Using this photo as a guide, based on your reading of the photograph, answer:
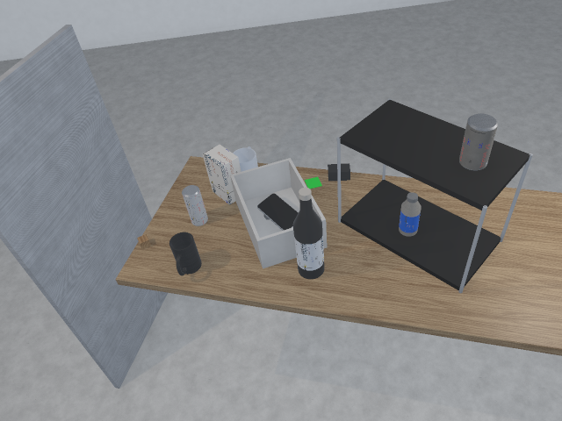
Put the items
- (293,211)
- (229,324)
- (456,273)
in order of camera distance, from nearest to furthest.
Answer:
(456,273), (293,211), (229,324)

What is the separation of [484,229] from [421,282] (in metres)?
0.275

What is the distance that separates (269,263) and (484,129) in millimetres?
677

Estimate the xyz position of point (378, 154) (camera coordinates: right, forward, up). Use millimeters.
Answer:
(244, 1196, 140)

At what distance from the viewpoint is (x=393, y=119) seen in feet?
4.249

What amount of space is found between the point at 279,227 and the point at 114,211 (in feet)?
2.472

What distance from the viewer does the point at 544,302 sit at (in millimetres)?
1214

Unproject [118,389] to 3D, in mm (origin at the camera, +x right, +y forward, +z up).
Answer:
(-682, 2049, -753)

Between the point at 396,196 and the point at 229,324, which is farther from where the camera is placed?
the point at 229,324

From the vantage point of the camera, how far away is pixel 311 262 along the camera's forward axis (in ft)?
4.226

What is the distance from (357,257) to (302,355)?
858 mm

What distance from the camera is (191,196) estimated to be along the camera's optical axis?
1.437 m

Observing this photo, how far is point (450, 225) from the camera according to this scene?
1.410 metres

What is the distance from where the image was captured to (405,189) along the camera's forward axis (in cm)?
156.1

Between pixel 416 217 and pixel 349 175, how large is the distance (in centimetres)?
33.1

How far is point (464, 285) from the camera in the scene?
1235 mm

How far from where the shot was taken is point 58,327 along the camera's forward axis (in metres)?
2.302

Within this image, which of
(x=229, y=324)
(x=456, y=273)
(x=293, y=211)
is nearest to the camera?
(x=456, y=273)

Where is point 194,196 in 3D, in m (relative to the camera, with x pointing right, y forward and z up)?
(-0.256, 1.439, 0.043)

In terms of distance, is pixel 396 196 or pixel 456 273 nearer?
pixel 456 273

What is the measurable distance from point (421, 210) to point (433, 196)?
0.093m

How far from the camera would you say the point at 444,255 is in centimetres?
133.4
